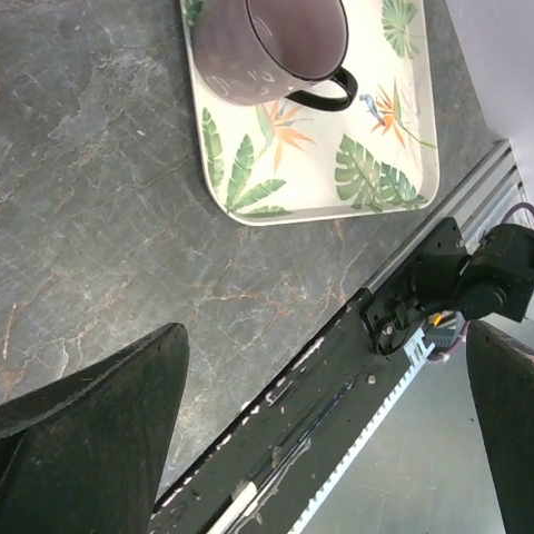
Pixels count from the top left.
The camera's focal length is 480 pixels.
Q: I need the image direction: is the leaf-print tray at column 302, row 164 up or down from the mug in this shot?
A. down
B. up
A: A. down
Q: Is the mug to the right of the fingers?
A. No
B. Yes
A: A. No
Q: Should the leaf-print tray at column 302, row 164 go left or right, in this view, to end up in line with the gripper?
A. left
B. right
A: B. right
